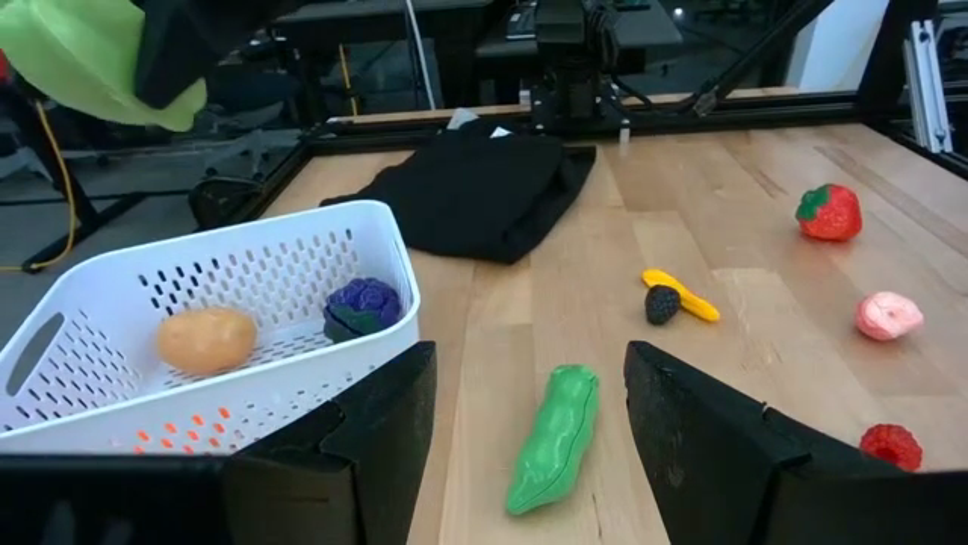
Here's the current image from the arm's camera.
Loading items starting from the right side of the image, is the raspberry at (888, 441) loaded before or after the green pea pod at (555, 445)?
Before.
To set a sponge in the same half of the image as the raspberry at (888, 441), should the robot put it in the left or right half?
Right.
